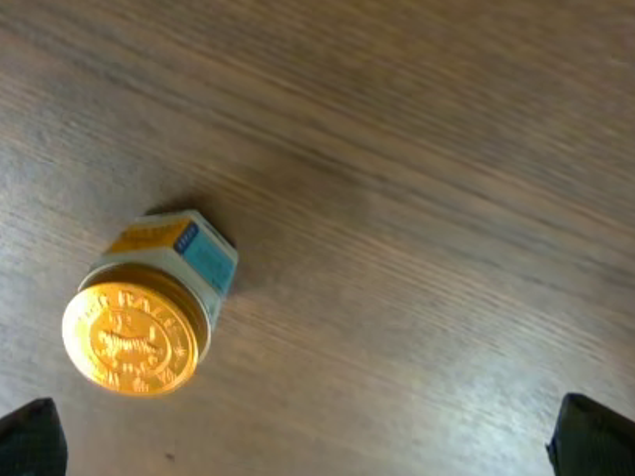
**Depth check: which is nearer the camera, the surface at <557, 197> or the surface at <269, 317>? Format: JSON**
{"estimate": "surface at <557, 197>"}

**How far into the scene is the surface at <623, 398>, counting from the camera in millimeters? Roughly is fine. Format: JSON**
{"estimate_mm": 196}

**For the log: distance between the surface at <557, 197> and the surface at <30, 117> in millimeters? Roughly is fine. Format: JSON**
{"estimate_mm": 176}

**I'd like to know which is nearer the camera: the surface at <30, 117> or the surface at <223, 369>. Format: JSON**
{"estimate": "surface at <30, 117>"}

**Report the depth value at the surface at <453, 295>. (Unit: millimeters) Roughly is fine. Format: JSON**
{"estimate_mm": 183}

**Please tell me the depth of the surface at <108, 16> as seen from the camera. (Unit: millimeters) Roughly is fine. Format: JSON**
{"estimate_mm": 153}

